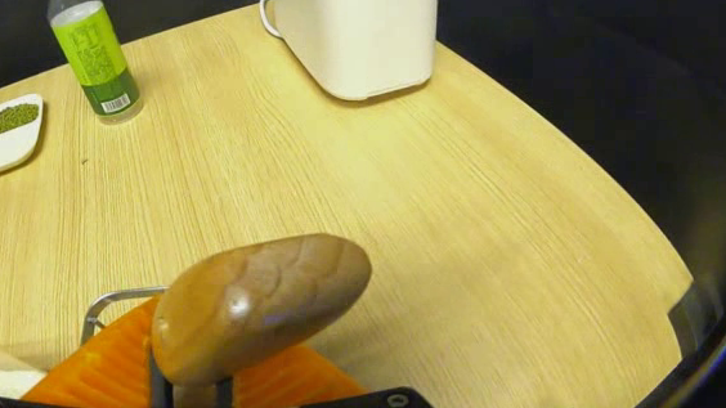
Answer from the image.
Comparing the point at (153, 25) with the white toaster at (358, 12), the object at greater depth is the point at (153, 25).
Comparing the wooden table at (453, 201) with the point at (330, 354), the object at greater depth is the wooden table at (453, 201).
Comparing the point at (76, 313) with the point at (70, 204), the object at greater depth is the point at (70, 204).
